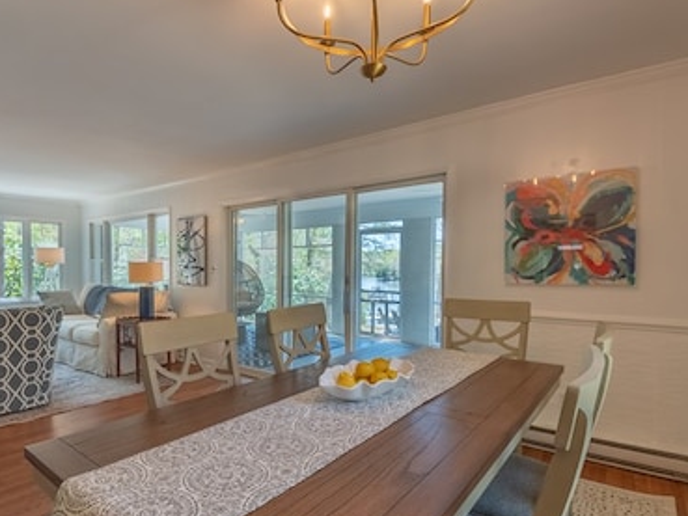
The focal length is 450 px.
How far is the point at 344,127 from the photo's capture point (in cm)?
381

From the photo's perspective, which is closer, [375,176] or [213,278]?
[375,176]

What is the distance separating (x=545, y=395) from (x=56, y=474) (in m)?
1.66

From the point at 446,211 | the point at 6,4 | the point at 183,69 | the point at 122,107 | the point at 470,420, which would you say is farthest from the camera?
the point at 446,211

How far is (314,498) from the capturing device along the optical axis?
2.97 feet

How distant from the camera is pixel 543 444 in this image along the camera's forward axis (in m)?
3.18

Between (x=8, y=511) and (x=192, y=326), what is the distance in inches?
59.0

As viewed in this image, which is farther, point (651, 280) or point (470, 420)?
point (651, 280)

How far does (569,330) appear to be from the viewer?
3200 mm

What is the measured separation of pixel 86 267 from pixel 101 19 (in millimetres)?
6311

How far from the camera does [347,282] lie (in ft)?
13.8

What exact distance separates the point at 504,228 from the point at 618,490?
169 centimetres

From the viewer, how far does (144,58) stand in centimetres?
239

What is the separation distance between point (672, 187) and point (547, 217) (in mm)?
630

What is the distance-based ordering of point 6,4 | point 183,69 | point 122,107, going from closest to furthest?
point 6,4 < point 183,69 < point 122,107

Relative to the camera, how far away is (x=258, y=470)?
100cm

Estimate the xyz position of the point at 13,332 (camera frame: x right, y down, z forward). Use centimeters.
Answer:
(-269, 61, 327)

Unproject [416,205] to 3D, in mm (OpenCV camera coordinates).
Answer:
(560, -420, 3936)

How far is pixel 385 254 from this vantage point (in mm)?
4090

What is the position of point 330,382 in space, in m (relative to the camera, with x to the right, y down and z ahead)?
(-0.06, 0.44, 1.57)

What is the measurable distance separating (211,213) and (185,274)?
0.93 meters

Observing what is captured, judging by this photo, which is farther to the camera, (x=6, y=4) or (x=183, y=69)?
(x=183, y=69)

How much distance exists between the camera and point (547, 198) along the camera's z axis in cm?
323
